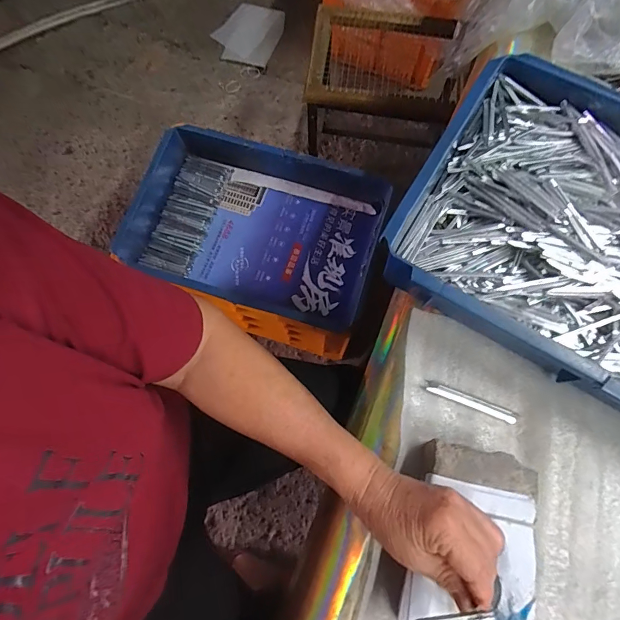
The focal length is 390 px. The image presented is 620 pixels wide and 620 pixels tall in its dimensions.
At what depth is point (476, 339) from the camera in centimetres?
40.3

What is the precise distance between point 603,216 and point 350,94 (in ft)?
1.703

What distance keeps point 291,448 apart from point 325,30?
0.810 metres

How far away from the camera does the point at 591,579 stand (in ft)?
1.113

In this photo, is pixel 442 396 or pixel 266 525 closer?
pixel 442 396

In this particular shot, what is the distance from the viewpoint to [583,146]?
0.402 meters

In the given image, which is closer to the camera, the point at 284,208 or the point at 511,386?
the point at 511,386

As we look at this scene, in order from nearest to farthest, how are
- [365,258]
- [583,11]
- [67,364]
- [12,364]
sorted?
[12,364] < [67,364] < [583,11] < [365,258]

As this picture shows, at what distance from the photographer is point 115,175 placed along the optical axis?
1004mm

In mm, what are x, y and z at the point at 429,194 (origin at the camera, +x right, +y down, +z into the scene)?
(125, -121, 410)

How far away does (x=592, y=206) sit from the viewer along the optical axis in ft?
1.277

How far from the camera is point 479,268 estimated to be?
1.344ft

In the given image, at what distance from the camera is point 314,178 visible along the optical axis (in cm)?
71.4

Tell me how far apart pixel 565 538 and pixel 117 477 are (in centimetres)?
37.3

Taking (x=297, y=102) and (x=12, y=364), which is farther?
(x=297, y=102)

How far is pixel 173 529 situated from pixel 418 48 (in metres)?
1.094

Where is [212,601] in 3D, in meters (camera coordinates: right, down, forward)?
(-0.105, 0.316, 0.426)

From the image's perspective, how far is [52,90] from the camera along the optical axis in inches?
39.56

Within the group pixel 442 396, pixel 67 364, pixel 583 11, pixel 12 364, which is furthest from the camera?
pixel 583 11

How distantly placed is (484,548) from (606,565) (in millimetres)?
164

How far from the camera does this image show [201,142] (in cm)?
69.3

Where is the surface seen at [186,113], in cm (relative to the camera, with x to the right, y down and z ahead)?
(-33.1, -52.7, 105.8)

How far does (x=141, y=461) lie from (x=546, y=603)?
0.358 m
